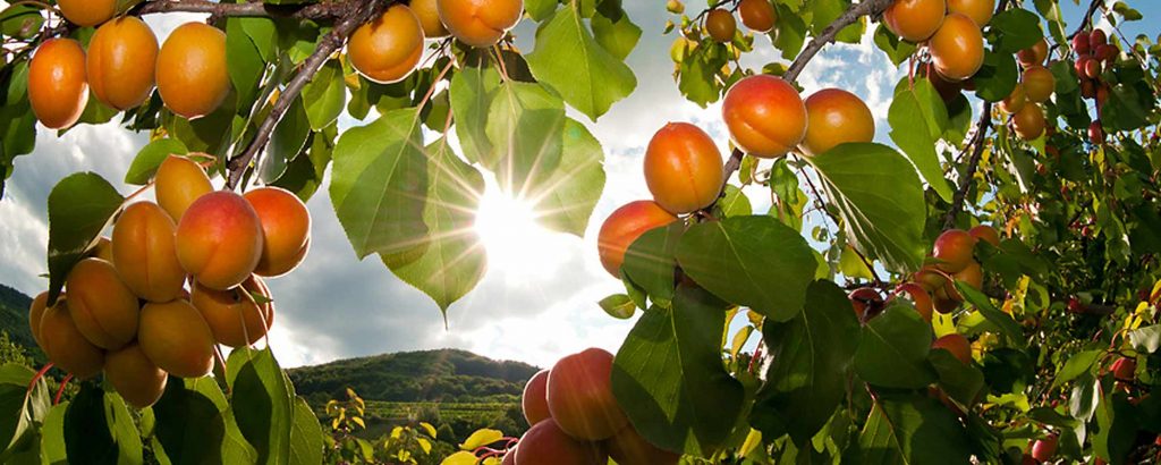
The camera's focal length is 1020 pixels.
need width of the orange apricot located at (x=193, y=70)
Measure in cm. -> Best guess: 4.8 cm.
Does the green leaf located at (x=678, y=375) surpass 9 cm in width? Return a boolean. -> False
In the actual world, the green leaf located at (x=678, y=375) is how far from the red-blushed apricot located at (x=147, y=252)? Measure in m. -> They're about 0.255 m apart.
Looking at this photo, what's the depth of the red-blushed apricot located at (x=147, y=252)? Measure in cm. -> Estimated at 46.2 cm.
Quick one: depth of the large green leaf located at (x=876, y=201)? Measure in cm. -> It's roughly 51.5 cm from the lens.
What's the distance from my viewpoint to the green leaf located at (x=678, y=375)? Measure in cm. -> Looks like 50.3 cm.
